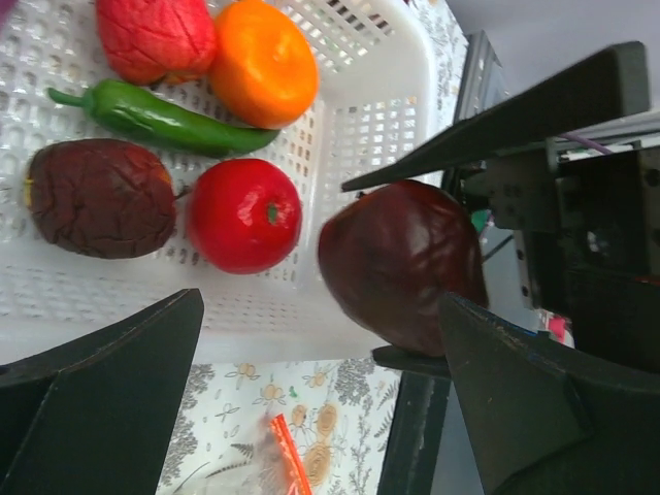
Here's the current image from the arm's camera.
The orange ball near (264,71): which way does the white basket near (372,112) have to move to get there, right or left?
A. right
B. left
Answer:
B
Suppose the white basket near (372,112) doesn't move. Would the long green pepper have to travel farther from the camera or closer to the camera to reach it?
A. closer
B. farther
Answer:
B
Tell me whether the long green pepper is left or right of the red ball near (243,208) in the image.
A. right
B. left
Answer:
B
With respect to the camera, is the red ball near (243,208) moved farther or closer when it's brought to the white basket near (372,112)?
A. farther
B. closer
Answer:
A
